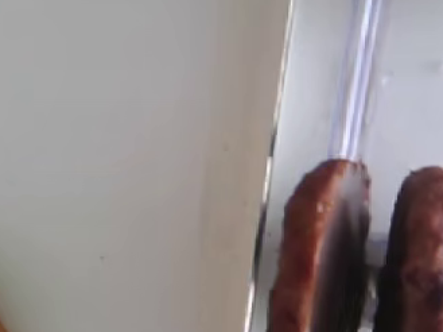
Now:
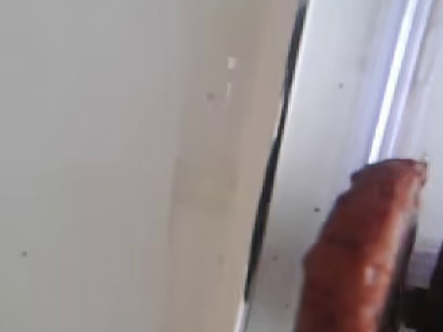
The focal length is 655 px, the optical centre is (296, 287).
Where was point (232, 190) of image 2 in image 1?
[243, 205]
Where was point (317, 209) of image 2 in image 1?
hidden
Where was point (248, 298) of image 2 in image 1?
[258, 283]
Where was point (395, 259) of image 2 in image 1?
[332, 202]
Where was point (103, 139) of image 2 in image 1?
[156, 174]
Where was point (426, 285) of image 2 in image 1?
[383, 264]
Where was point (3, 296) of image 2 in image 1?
[86, 289]
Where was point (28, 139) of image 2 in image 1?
[107, 177]
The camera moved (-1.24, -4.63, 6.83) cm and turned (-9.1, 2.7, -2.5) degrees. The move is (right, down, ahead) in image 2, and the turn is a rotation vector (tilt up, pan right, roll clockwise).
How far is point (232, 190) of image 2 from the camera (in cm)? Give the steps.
Same point in image 1: (243, 205)
Lens distortion: small
Corrected for the turn = (243, 205) rotated by (9.1, -2.7, 2.5) degrees = (216, 93)
Shift in y = 93 - 190 = -97 px
Pixels from centre = 93 - 287 = -194 px
Depth = (focal length × move down - pixels from centre × move ahead) / shift = (655 × (-4.63) - (-194) × 6.83) / (-97) = (-3032.65 - (-1325.02)) / (-97) = -1707.63 / (-97) = 17.6 cm
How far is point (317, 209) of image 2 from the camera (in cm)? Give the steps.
Same point in image 1: hidden, so can't triangulate
Depth ≈ 17.6 cm
